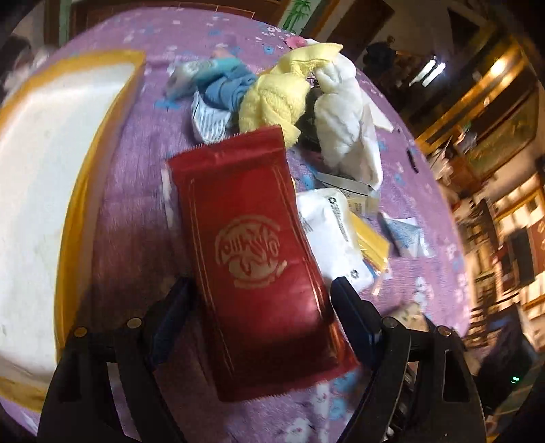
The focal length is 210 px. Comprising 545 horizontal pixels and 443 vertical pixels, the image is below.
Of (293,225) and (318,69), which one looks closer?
(293,225)

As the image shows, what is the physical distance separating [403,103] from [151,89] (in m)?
2.637

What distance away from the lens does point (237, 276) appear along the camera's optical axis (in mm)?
99

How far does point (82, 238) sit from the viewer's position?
77 millimetres

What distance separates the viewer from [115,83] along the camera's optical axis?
5.67 inches

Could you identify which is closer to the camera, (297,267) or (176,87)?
(297,267)

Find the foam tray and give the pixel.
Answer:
[41, 177]

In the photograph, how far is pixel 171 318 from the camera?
0.256ft

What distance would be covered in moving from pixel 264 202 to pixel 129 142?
0.396 ft

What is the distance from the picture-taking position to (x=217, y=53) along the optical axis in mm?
178

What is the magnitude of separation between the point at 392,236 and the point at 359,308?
0.534 ft

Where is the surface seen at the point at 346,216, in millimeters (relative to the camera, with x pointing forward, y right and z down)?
(141, 60, -6)

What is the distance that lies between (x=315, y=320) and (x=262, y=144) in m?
0.103

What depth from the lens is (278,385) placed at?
0.084 meters

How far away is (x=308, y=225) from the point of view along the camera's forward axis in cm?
12.9

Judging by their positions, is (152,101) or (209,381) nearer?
(209,381)

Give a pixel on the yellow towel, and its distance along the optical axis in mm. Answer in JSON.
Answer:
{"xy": [273, 102], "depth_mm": 125}

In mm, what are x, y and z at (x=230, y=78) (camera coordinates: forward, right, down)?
(151, -28, -127)

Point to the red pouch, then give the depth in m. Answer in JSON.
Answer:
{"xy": [252, 252], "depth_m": 0.103}

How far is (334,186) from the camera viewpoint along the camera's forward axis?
163 millimetres
